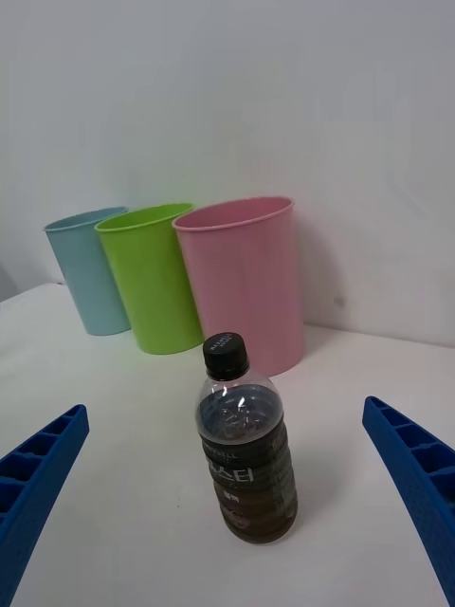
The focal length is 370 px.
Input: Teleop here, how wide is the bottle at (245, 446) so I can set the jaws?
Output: 6.5 cm
